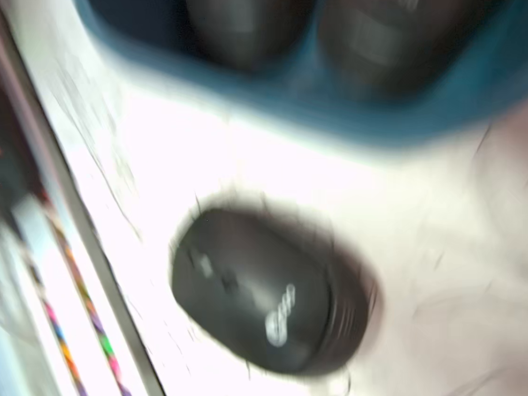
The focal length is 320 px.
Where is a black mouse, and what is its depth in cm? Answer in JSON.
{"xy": [266, 287], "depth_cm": 12.8}
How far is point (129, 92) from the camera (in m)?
0.182
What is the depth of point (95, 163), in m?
0.189
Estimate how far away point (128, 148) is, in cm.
18.2
